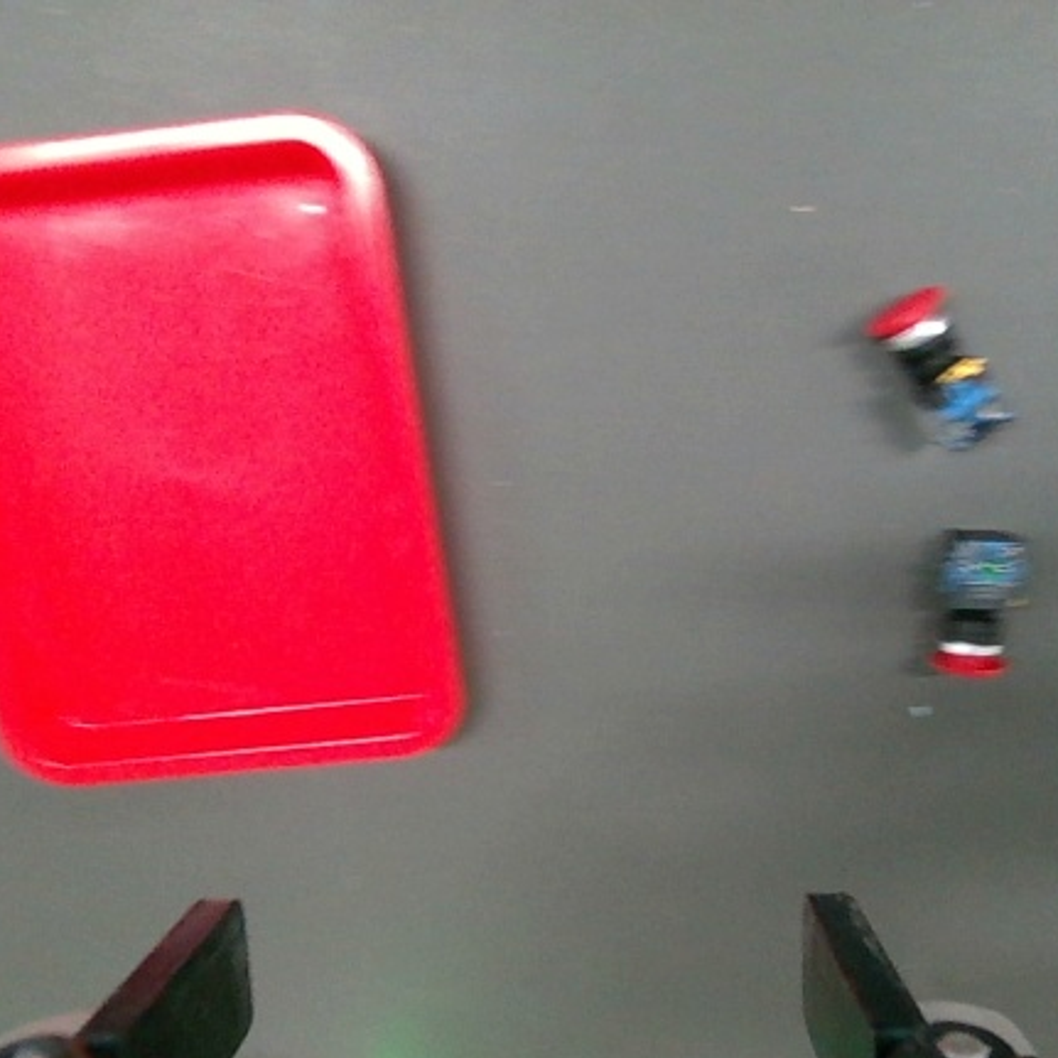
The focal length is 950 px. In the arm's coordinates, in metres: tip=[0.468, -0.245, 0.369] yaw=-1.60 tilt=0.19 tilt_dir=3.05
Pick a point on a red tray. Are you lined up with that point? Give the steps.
Red tray: pixel (141, 443)
Spot straight below the gripper: (577, 527)
Error right in the image ≈ -0.234 m
Error up in the image ≈ 0.052 m
Image right, in the arm's axes = (cos(yaw), sin(yaw)) = (cos(-1.60), sin(-1.60)) = (-0.029, -1.000)
Image up, in the arm's axes = (-sin(yaw), cos(yaw)) = (1.000, -0.029)
Move = error right * image right + error up * image up = -0.234 * (-0.029, -1.000) + 0.052 * (1.000, -0.029) = (0.059, 0.232) m
Goal = tip + move = (0.468, -0.245) + (0.059, 0.232) = (0.527, -0.013) m
Length of the move = sqrt(0.059^2 + 0.232^2) = 0.239 m
Lined up (within 0.02 m)? 0.239 >= 0.02, so no
